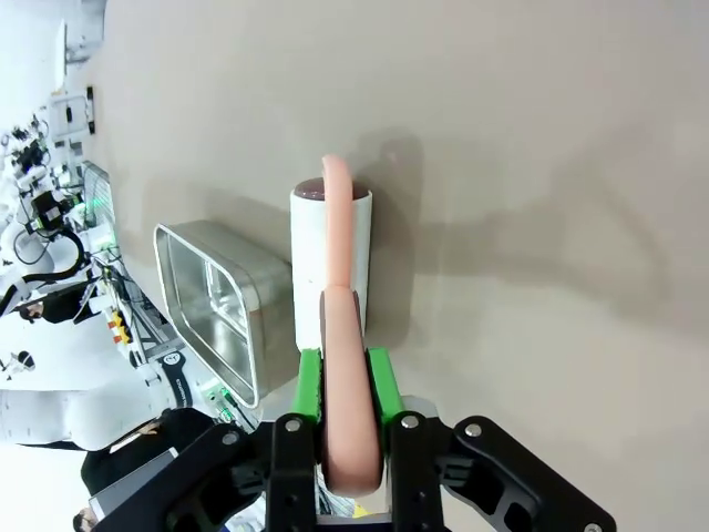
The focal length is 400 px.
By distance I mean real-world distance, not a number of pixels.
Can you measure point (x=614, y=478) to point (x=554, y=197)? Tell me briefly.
Close to 14.8cm.
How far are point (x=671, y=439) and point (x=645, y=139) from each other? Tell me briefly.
Around 13.5cm, point to point.
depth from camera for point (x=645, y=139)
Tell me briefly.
That's 12.1cm.
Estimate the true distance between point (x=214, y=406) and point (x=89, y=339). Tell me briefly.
~363.9cm
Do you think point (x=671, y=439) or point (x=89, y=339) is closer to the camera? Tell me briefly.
The closer one is point (x=671, y=439).
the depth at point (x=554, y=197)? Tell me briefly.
Depth: 15.7cm.
